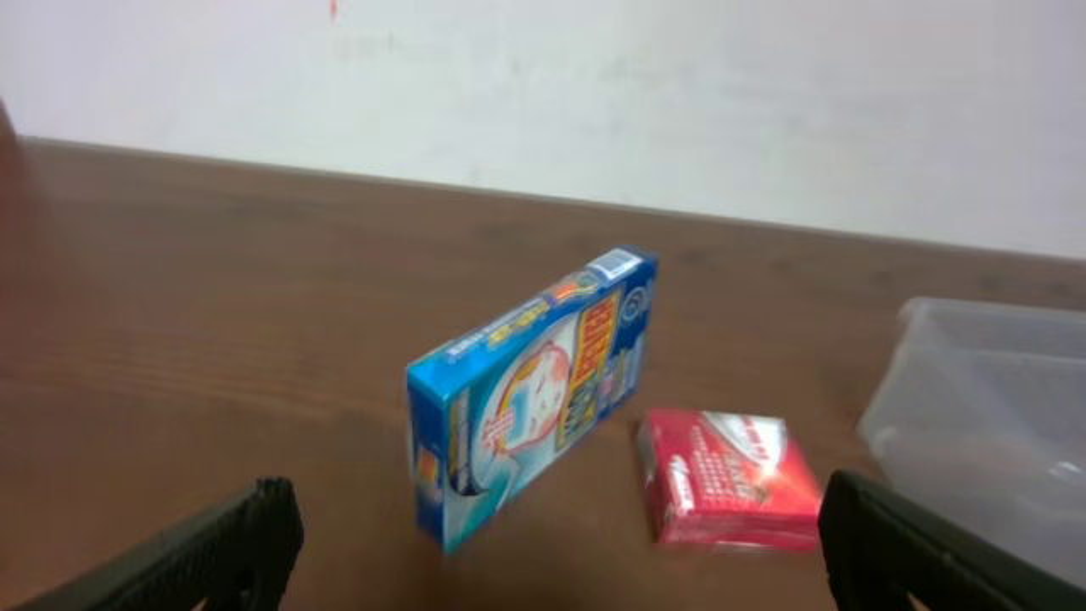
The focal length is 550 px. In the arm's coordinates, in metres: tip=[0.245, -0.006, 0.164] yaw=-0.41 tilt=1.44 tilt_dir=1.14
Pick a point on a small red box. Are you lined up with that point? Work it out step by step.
Small red box: pixel (733, 493)
Where the gripper would land, going straight down: below the image
Error right in the image ≈ 0.114 m
Error up in the image ≈ 0.115 m
Image right, in the arm's axes = (cos(yaw), sin(yaw)) = (cos(-0.41), sin(-0.41)) = (0.917, -0.399)
Image up, in the arm's axes = (-sin(yaw), cos(yaw)) = (0.399, 0.917)
Move = error right × image right + error up × image up = 0.114 × (0.917, -0.399) + 0.115 × (0.399, 0.917) = (0.150, 0.060) m
Goal = tip + move = (0.245, -0.006) + (0.150, 0.060) = (0.395, 0.054) m
Distance to move = √(0.150² + 0.060²) = 0.162 m
Lined up (within 0.02 m)? 0.162 ≥ 0.02, so no
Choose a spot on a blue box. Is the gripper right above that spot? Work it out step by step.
Blue box: pixel (515, 389)
Where the gripper would land, going straight down: below the image
Error right in the image ≈ -0.001 m
Error up in the image ≈ 0.132 m
Image right, in the arm's axes = (cos(yaw), sin(yaw)) = (cos(-0.41), sin(-0.41)) = (0.917, -0.399)
Image up, in the arm's axes = (-sin(yaw), cos(yaw)) = (0.399, 0.917)
Move = error right × image right + error up × image up = -0.001 × (0.917, -0.399) + 0.132 × (0.399, 0.917) = (0.052, 0.121) m
Goal = tip + move = (0.245, -0.006) + (0.052, 0.121) = (0.297, 0.115) m
Distance to move = √(0.052² + 0.121²) = 0.132 m
Lined up (within 0.02 m)? 0.132 ≥ 0.02, so no
